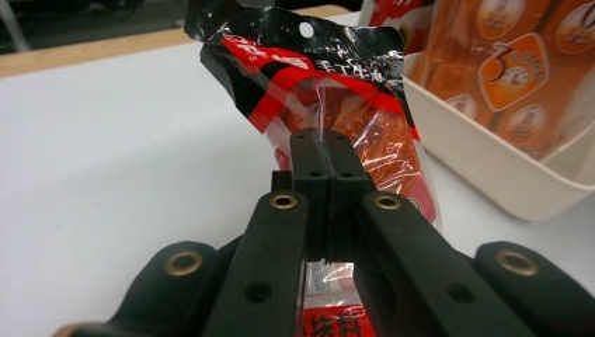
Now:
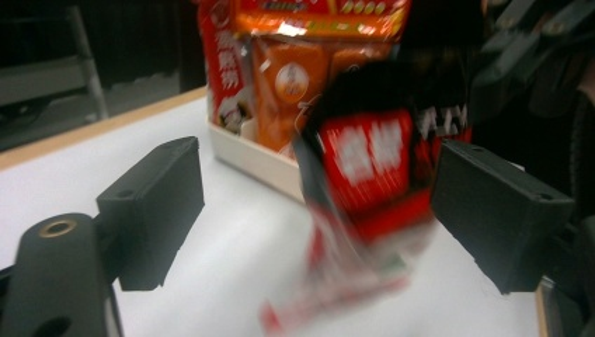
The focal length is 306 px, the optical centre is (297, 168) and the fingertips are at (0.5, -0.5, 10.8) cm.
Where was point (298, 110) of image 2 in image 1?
[490, 51]
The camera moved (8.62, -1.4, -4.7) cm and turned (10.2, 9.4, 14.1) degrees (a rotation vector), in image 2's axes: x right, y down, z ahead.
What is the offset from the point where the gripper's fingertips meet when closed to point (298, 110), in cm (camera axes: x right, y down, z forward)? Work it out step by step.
Match in image 1: (490, 51)
Lens distortion: small
Corrected for the turn = (490, 51) rotated by (-10.2, -9.4, -14.1) degrees = (395, 84)
Shift in x = 395 - 298 = 97 px
Pixels from centre = 395 - 297 = 98 px
Depth = (focal length * move right - pixels from centre * move ahead) / shift = (306 * 8.62 - 98 * (-4.7)) / 97 = (2637.72 - (-460.6)) / 97 = 3098.32 / 97 = 31.9 cm
Right of the camera = (x - centre x) * depth / focal length = (298 - 297) * 31.9 / 306 = 0.1 cm
Down from the camera = (y - centre y) * depth / focal length = (110 - 168) * 31.9 / 306 = -6.0 cm
Offset = (right, down, depth) - fingertips = (0.1, -6.0, 31.9) - (0.5, -0.5, 10.8) = (-0.4, -5.5, 21.1) cm
Is that point where the fingertips would close? no
